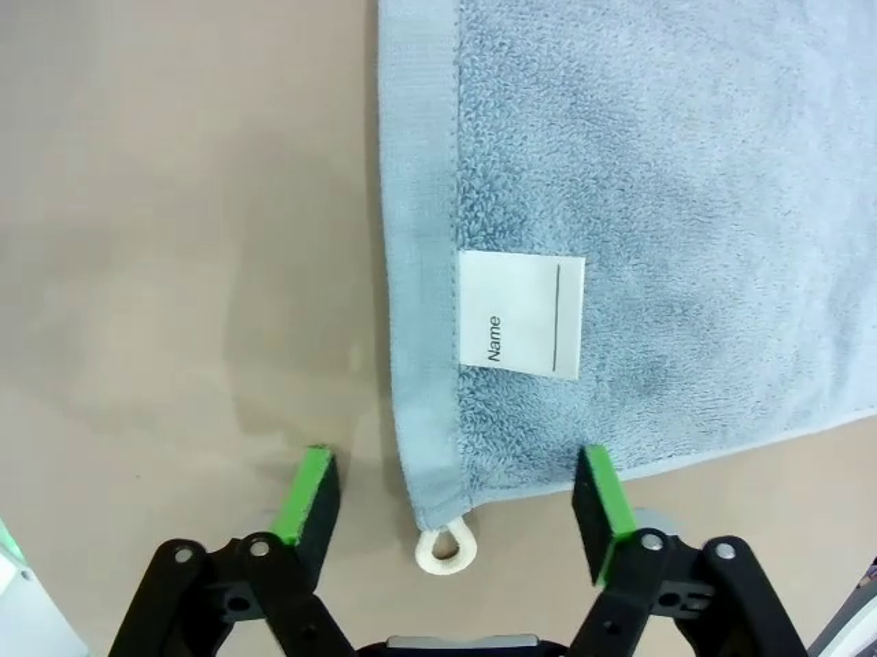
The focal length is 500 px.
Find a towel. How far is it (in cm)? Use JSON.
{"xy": [683, 144], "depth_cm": 12.1}
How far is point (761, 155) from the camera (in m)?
0.12
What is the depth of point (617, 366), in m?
0.15
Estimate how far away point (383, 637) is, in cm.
18.4
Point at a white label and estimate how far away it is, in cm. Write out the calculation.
Pixel: (518, 297)
Endpoints: (460, 310), (580, 318)
Apparent span = sqrt((580 - 460)**2 + (318 - 310)**2) = 120 px
True span ~ 3.1 cm
Distance from the camera = focal length * true span / apparent span = 500 * 3.1 / 120 = 12.9 cm
